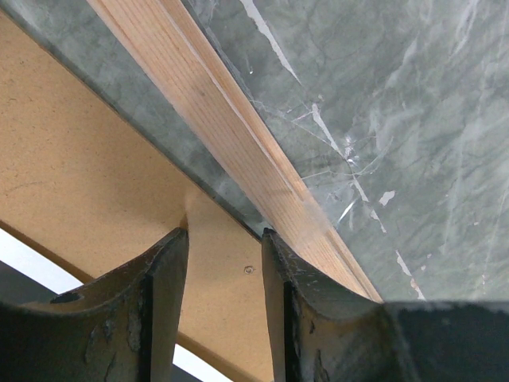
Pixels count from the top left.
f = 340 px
How far past the fingertips, in the pointing direction, is the brown backing board at pixel (x=14, y=137) in inches?
0.4 inches
Which way is the brown backing board at pixel (x=14, y=137) from the fingertips, left or right, and how far?
A: right by 2.9 inches
B: left by 2.9 inches
B
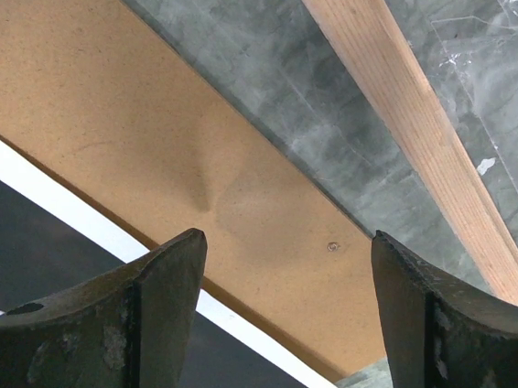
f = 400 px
How far past the fingertips, in the pointing direction, is the brown backing board at pixel (x=37, y=54)?
A: 0.5 inches
B: 0.7 inches
C: 1.2 inches
C
Which way is the brown backing board at pixel (x=37, y=54) from the fingertips, left or right, and how far?
A: right by 3.1 inches
B: left by 3.1 inches
B
